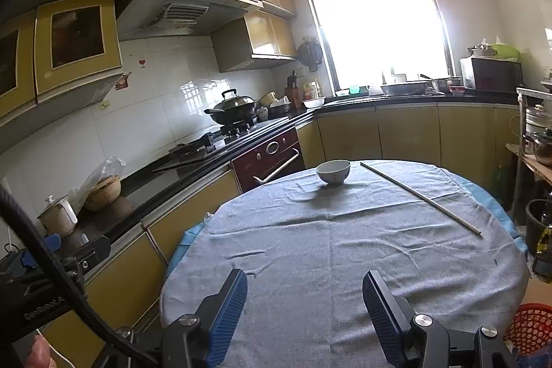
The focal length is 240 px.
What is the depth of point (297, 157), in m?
1.295
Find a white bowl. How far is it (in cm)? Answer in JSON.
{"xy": [333, 171], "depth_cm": 78.3}
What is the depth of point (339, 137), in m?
1.626
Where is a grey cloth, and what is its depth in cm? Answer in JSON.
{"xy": [338, 247], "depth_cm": 48.7}
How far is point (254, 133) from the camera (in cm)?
111.1
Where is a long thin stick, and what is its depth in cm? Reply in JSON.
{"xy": [420, 196], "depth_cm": 57.6}
